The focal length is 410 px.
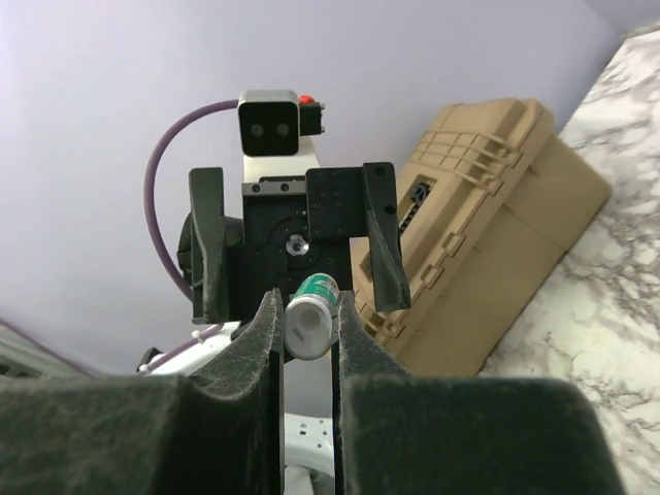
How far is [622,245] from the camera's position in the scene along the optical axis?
50.3 cm

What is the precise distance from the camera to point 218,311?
0.644ft

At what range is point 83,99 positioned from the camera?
648mm

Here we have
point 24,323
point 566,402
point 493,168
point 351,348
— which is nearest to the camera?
point 566,402

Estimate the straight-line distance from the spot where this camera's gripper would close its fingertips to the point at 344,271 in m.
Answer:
0.136

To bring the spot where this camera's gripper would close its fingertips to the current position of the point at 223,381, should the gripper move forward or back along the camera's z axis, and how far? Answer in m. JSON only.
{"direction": "back", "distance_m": 0.075}

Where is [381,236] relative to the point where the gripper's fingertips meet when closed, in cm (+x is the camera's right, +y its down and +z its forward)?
(3.3, -2.7, 8.3)

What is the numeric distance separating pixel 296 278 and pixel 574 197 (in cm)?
44.5

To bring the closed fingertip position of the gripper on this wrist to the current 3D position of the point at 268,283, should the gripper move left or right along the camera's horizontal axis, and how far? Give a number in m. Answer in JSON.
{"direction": "left", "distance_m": 0.036}

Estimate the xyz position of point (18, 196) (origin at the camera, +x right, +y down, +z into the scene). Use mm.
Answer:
(-532, -91, 674)

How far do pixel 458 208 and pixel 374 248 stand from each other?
31.4 cm

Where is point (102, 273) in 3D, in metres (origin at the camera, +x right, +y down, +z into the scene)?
(-0.419, 0.042, 0.728)

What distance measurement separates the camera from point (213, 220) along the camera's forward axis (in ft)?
0.791

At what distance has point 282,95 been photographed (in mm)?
284

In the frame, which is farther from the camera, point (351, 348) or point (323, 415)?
point (323, 415)

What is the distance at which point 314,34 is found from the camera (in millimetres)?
670

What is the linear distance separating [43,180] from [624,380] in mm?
873

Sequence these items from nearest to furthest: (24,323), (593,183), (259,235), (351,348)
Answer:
(351,348), (259,235), (593,183), (24,323)

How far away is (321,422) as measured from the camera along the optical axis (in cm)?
55.2

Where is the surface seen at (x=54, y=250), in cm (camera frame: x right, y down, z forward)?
(-49.2, -0.1, 70.5)

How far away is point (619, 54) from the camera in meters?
0.686

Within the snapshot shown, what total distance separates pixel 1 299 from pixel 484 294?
0.820 meters

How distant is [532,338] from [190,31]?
698 millimetres

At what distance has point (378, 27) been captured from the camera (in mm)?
681

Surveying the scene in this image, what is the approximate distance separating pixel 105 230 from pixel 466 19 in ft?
2.405

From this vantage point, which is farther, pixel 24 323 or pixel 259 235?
pixel 24 323

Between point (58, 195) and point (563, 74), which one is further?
point (563, 74)
